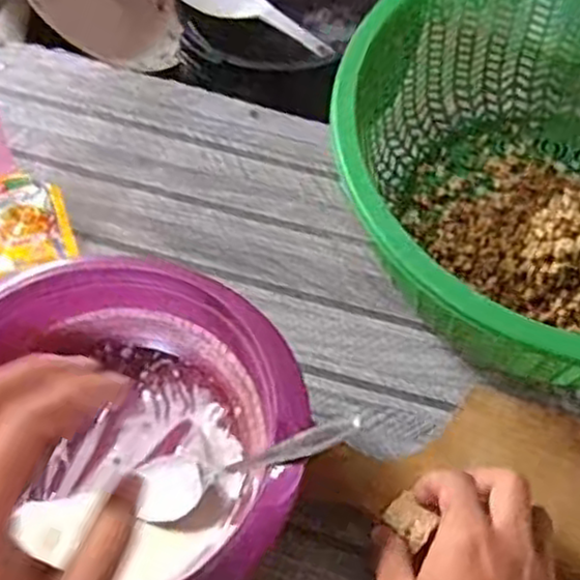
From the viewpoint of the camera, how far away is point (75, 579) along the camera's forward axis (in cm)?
29.6

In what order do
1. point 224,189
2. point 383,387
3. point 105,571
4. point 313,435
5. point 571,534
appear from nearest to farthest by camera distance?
point 105,571, point 313,435, point 571,534, point 383,387, point 224,189

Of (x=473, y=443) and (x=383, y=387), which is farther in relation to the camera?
(x=383, y=387)

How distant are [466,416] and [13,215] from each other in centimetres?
34.1

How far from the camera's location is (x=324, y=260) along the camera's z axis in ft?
1.929

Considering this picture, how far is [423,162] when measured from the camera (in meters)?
0.615

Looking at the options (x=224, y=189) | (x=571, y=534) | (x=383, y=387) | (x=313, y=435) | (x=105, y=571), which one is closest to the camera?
(x=105, y=571)

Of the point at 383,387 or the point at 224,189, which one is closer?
the point at 383,387

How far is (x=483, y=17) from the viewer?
1.923 feet

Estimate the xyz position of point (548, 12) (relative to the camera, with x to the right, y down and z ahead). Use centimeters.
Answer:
(19.4, -20.7, 59.6)

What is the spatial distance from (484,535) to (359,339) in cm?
20.1

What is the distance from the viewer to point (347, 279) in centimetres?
58.0

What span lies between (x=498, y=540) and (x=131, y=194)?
385mm

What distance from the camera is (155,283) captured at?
1.518 feet

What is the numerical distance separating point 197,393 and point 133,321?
6.5cm

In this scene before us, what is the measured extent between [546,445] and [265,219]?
267mm

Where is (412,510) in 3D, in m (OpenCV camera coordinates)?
(0.072, 0.130, 0.447)

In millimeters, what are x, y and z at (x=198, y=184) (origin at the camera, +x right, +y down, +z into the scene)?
(-74, -83, 619)

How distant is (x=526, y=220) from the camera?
0.560 metres

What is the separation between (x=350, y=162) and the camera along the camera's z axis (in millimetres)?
462

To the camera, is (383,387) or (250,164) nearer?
(383,387)

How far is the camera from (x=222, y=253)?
58.6 centimetres

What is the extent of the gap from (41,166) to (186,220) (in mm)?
131
